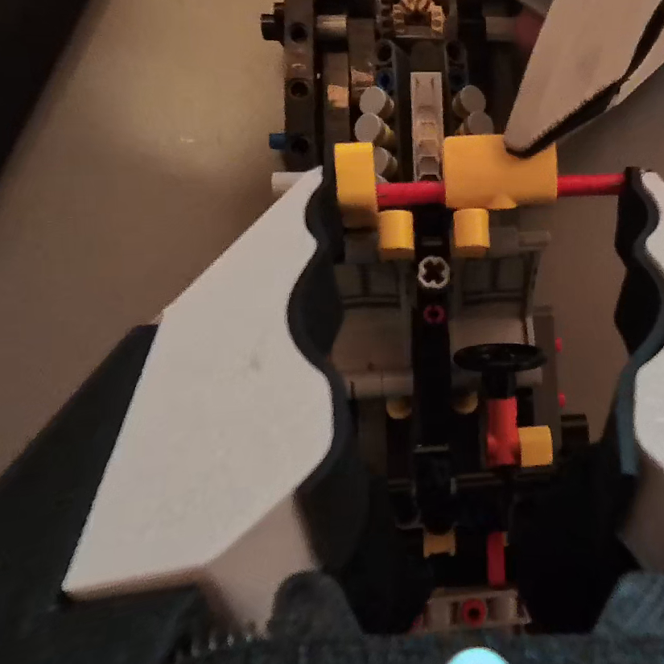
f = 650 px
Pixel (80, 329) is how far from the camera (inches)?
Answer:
8.3 in
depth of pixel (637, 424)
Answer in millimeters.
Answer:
72 mm
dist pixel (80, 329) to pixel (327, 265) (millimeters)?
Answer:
121 mm
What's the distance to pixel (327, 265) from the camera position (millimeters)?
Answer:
109 mm
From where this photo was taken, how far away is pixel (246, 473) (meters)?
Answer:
0.078 m
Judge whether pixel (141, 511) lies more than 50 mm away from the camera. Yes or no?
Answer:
yes
